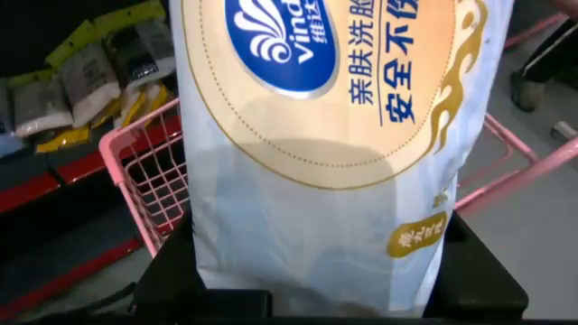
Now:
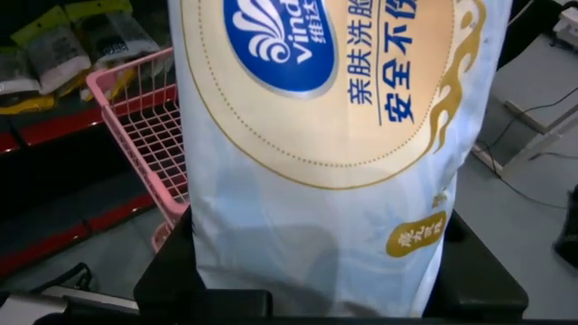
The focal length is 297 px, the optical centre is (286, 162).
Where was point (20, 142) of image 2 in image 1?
[59, 180]
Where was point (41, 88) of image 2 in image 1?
[74, 121]
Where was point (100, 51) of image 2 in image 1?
[130, 75]
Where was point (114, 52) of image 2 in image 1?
[143, 75]
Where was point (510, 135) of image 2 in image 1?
out of view
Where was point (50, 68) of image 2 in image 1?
[80, 98]
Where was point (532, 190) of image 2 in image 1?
out of view
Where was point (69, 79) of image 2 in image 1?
[99, 111]
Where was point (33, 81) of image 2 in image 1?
[66, 114]
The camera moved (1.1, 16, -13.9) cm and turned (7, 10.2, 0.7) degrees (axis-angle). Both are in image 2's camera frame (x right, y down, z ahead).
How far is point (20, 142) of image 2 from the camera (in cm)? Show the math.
In image 1: (59, 180)
Lens distortion: small
Corrected for the turn = (59, 180) rotated by (-7, -10.2, -0.7) degrees = (-44, 227)
Parallax in y = 227 - 142 = 85 px
Pixels from centre = 227 - 162 = 65 px
Depth = (focal length · move down - pixels from centre · move ahead) / parallax = (297 · 16 - 65 · (-13.9)) / 85 = (4752 - (-903.5)) / 85 = 5655.5 / 85 = 66.5 cm
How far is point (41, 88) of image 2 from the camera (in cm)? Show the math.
In image 1: (74, 121)
Lens distortion: small
Corrected for the turn = (74, 121) rotated by (-7, -10.2, -0.7) degrees = (-16, 157)
Parallax in y = 157 - 88 = 69 px
Pixels from centre = 157 - 162 = -5 px
Depth = (focal length · move down - pixels from centre · move ahead) / parallax = (297 · 16 - (-5) · (-13.9)) / 69 = (4752 - 69.5) / 69 = 4682.5 / 69 = 67.9 cm
